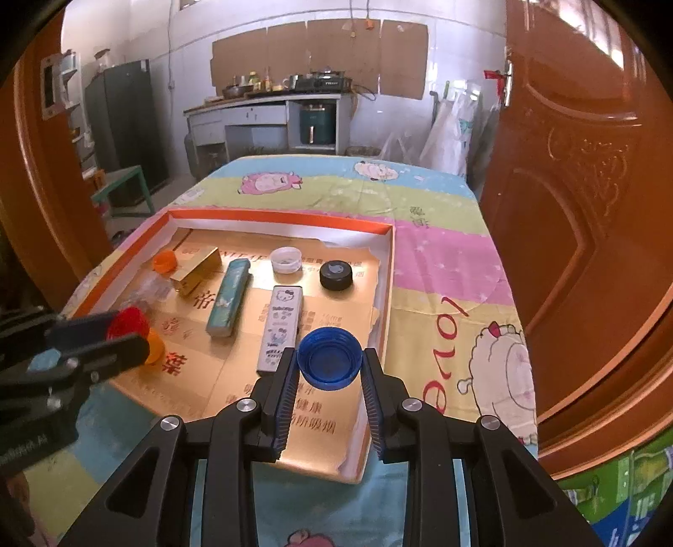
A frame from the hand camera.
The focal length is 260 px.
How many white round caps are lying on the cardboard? There is one white round cap on the cardboard.
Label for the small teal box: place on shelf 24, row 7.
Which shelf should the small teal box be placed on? The small teal box should go on shelf 24.
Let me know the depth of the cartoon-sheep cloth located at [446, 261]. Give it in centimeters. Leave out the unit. 27.0
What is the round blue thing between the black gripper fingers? A plastic bottle cap
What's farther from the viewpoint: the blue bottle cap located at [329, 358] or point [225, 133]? point [225, 133]
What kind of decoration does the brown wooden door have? Carved floral and curved panel designs
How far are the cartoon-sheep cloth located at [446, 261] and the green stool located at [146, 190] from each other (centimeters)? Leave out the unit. 172.4
